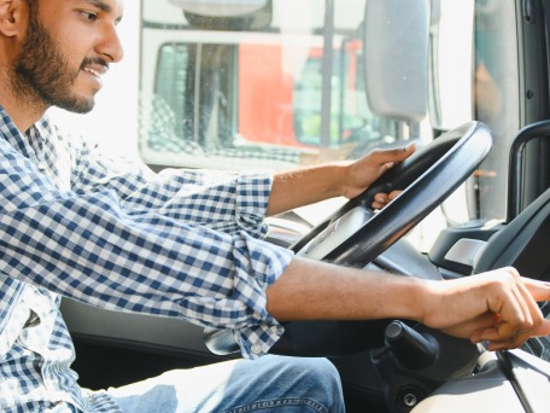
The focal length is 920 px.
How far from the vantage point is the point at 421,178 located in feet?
4.55

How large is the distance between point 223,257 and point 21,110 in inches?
22.9

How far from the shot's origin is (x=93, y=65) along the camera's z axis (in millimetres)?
1582

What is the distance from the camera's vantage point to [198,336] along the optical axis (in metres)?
2.11

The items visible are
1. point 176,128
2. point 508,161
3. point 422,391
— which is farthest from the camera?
point 176,128

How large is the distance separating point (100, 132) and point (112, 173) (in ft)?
2.06

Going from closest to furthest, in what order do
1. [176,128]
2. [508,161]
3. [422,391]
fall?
[422,391] < [508,161] < [176,128]

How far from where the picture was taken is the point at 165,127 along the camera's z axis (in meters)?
2.51

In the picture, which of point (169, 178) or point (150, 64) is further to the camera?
point (150, 64)

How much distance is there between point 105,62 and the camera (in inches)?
63.0

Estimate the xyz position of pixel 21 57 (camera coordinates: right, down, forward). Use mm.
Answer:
(-422, -247, 1546)

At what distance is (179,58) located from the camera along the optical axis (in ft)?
8.25

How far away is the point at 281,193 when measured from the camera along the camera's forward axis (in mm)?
1880

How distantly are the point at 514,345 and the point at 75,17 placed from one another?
90 cm

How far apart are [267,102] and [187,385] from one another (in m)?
1.07

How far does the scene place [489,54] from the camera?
225 cm

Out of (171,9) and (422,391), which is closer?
(422,391)

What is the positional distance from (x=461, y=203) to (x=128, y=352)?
3.11 feet

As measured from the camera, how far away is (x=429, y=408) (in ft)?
3.99

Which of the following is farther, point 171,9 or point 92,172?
point 171,9

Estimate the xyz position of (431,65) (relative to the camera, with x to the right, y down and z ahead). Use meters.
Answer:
(0.39, -0.35, 2.33)

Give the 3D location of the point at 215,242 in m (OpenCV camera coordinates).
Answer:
(-0.08, 0.05, 1.20)

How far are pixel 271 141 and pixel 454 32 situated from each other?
1.82 ft
